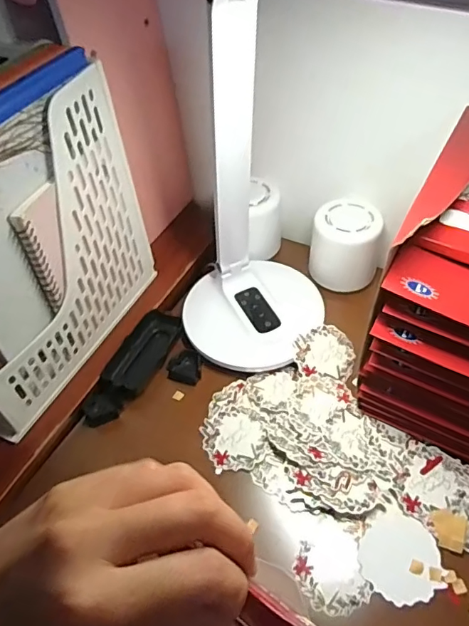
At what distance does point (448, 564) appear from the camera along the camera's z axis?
0.410m

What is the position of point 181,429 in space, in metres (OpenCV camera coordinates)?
(-0.055, 0.122, 0.511)

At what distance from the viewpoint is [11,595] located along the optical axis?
0.524 ft

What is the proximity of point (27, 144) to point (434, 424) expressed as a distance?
17.46 inches

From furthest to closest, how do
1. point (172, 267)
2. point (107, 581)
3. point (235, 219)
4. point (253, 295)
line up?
point (172, 267) → point (253, 295) → point (235, 219) → point (107, 581)

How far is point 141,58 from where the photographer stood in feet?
1.860

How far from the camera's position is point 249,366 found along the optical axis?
0.535 metres

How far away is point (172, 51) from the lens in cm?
59.8

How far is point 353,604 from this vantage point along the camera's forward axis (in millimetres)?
396

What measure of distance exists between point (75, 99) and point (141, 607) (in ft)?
1.321

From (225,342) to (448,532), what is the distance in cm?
28.7

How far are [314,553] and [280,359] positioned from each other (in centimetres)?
19.7

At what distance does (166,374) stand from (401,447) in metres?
0.262

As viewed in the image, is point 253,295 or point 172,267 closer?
point 253,295

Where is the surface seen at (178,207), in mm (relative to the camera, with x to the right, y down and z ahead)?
(-83, -156, 717)

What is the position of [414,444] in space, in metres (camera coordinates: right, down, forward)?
(0.175, 0.128, 0.465)

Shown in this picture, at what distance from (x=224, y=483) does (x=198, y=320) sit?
0.631ft

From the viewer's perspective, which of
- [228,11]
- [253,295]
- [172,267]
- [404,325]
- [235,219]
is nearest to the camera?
[228,11]

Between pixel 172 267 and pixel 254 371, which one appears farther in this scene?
pixel 172 267

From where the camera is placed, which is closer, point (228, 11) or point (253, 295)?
point (228, 11)

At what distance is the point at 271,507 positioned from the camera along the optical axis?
0.451 m

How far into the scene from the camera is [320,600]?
0.400 m

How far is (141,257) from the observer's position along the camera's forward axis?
59.9 cm
